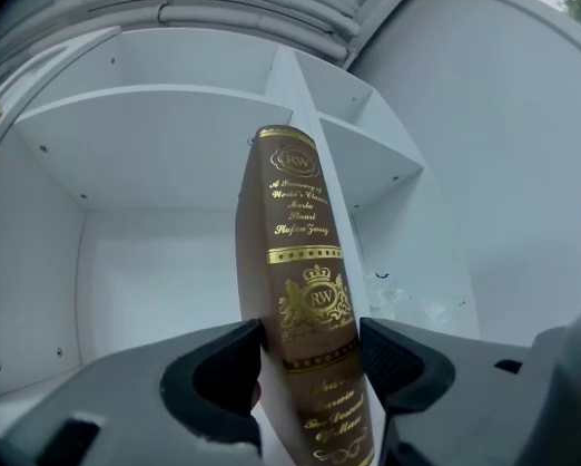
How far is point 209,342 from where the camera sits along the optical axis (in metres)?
0.054

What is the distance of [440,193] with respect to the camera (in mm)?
237

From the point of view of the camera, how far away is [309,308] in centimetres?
6.8

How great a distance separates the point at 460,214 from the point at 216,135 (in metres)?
0.700

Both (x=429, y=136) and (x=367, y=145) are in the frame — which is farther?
(x=429, y=136)

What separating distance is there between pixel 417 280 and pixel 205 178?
426 millimetres

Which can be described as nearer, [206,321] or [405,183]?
[206,321]

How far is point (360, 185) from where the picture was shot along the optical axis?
0.321 metres

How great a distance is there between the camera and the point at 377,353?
5.8cm

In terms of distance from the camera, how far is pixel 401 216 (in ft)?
1.009

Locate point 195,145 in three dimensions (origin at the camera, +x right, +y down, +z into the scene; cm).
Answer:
(-12.5, -11.3, 19.4)

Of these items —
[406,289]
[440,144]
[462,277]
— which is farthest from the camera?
[440,144]

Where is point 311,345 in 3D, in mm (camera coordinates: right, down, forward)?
(8, 47, 62)

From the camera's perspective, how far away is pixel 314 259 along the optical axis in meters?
0.074

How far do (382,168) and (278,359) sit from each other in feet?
1.065

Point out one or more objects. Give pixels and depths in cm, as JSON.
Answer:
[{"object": "book", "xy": [298, 245], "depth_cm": 7.5}, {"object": "divider", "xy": [291, 93], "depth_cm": 17.2}]

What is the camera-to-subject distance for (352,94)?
38.5cm

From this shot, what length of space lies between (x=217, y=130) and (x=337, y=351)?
0.239 m
